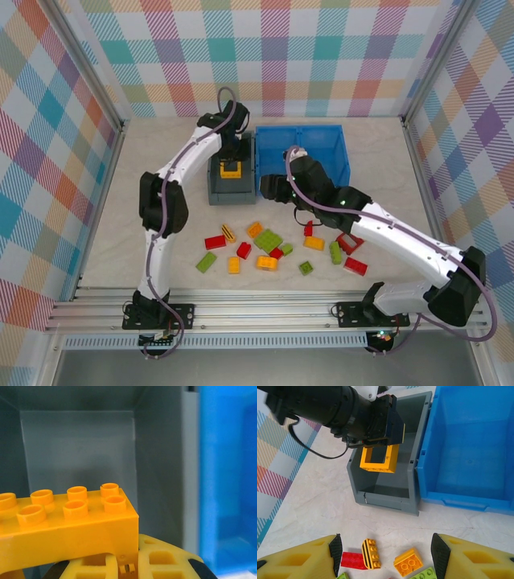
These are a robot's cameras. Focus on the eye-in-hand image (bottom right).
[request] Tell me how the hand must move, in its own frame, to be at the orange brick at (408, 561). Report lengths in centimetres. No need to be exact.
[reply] right by 4 / down by 19 / forward by 13
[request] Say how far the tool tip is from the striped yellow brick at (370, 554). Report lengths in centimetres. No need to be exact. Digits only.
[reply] 26
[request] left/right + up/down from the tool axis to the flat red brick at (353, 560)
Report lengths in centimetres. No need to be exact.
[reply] left by 7 / down by 24
